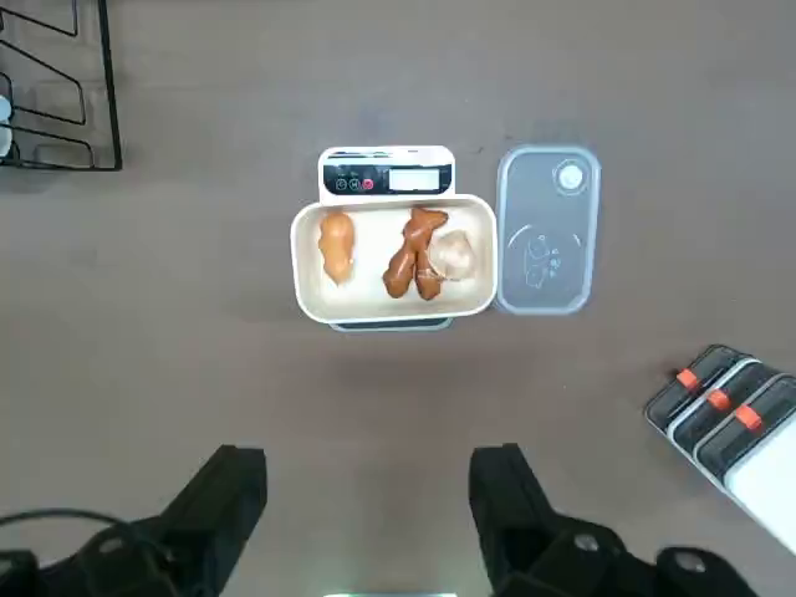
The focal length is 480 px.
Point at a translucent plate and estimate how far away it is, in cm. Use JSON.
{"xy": [547, 230], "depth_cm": 55.5}
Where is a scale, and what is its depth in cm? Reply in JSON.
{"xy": [387, 173], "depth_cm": 52.4}
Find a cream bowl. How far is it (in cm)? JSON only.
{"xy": [304, 268], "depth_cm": 48.6}
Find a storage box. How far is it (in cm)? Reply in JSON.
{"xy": [735, 422], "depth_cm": 48.9}
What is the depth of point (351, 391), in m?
0.595
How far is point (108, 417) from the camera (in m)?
0.598
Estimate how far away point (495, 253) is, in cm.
46.5
